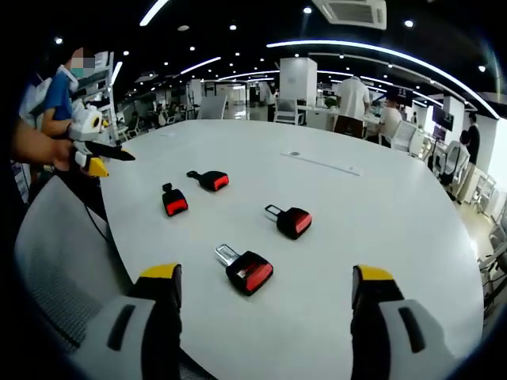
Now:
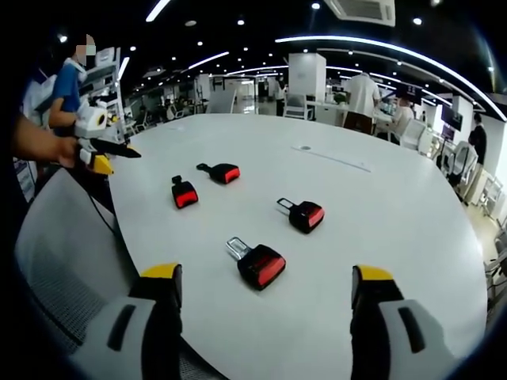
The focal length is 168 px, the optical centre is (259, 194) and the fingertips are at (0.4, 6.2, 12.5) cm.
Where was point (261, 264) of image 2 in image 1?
[249, 270]
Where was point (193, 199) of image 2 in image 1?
[183, 207]
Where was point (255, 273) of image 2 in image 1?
[243, 279]
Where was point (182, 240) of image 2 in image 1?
[173, 247]
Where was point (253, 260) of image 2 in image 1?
[241, 266]
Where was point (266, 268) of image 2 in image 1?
[254, 274]
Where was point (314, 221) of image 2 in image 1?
[301, 227]
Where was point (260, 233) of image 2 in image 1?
[248, 240]
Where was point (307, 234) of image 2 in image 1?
[295, 240]
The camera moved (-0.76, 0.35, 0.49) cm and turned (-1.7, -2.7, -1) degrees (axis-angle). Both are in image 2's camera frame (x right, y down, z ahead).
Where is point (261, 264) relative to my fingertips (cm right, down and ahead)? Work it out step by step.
Same point in image 1: (249, 270)
Lens distortion: small
Without the rotation = (249, 270) rotated by (1.7, 2.7, 1) degrees = (256, 264)
Parallax in x = 256 - 261 = -5 px, too small to triangulate
Estimated depth ~ 19.3 cm
Right of the camera ~ 0.2 cm
Down from the camera ~ 8.6 cm
From the fingertips = (right, down, depth) - fingertips = (0.2, 8.6, 19.3) - (0.4, 6.2, 12.5) = (-0.2, 2.4, 6.8) cm
Between the fingers? no
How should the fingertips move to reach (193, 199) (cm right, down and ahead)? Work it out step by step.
Same point in image 1: (183, 207)
Lens distortion: small
Without the rotation = (183, 207) rotated by (1.7, 2.7, 1) degrees = (192, 201)
Parallax in y = 201 - 199 = 2 px, too small to triangulate
Estimated depth ~ 32.9 cm
Right of the camera ~ -13.7 cm
Down from the camera ~ 1.1 cm
From the fingertips = (right, down, depth) - fingertips = (-13.7, 1.1, 32.9) - (0.4, 6.2, 12.5) = (-14.1, -5.1, 20.4) cm
Between the fingers? no
